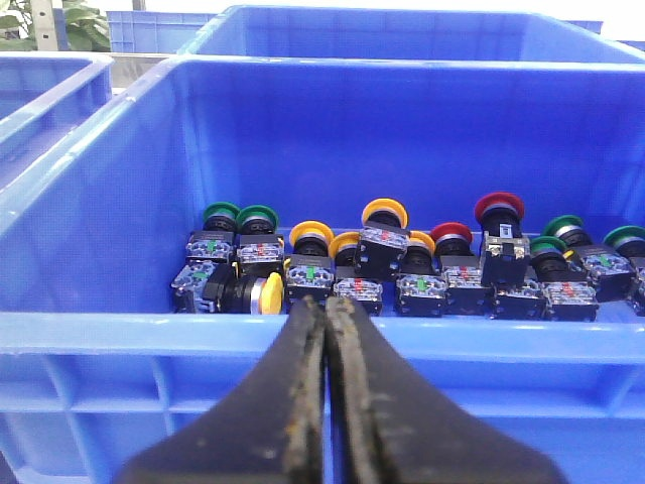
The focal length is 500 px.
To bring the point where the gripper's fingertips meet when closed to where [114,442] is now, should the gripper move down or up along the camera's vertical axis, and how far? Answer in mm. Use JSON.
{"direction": "down", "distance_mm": 42}

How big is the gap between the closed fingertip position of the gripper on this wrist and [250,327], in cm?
3.2

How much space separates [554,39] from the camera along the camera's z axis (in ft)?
1.915

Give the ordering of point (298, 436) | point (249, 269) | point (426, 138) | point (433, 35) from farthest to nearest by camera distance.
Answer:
point (433, 35) > point (426, 138) > point (249, 269) > point (298, 436)

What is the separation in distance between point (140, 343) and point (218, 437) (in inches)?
3.29

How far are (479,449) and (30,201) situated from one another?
0.647ft

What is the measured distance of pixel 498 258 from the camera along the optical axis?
0.354 m

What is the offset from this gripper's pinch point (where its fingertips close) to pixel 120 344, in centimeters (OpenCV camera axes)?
(-5.4, 0.0, 1.9)

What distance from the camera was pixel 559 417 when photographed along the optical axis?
16.0 centimetres

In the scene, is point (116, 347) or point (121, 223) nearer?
point (116, 347)

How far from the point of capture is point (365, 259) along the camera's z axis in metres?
0.362

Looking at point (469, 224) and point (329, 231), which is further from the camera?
point (469, 224)

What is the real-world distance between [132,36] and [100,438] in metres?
1.193

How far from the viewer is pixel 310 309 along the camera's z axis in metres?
0.105

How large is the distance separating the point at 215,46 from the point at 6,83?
18.7 cm

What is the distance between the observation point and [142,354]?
13.6 cm

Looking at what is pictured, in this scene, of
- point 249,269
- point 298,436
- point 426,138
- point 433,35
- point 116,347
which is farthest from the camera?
point 433,35

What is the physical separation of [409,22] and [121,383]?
1.995 feet

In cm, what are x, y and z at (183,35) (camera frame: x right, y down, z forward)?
(-32.8, -43.8, 117.9)

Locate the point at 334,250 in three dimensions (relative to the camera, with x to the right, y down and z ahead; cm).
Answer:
(0.9, 2.3, 40.1)

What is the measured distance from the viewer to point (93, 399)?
0.154 meters

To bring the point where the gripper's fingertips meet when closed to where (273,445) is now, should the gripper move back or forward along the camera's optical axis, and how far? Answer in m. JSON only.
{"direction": "back", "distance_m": 0.058}

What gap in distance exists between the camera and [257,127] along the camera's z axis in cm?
41.5

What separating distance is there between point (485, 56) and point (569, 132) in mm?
282

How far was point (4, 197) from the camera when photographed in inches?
7.67

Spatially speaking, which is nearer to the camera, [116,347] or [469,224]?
[116,347]

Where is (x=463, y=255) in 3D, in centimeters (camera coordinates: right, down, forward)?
(11.2, 2.7, 39.8)
